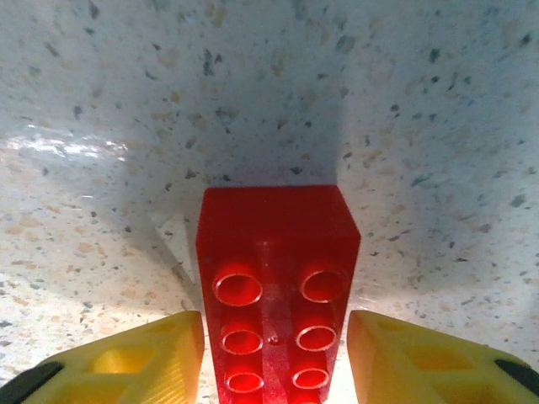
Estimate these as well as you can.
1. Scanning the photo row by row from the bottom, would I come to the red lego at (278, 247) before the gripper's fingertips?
No.
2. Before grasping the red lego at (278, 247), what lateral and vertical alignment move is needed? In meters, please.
That's 0.000 m to the right and 0.038 m up.
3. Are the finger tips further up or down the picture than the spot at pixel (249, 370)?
In the picture, the finger tips appear further up.
